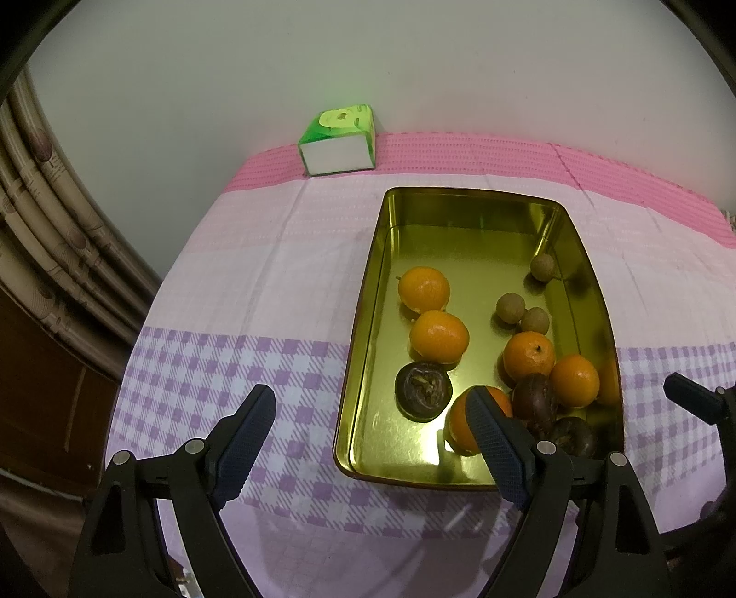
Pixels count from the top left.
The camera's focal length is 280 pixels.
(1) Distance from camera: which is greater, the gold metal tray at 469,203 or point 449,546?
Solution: the gold metal tray at 469,203
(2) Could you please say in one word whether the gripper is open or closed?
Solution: Open
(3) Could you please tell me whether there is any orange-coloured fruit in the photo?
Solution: Yes, there is orange-coloured fruit in the photo.
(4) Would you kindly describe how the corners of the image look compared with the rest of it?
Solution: The corners look darker than the rest of the image.
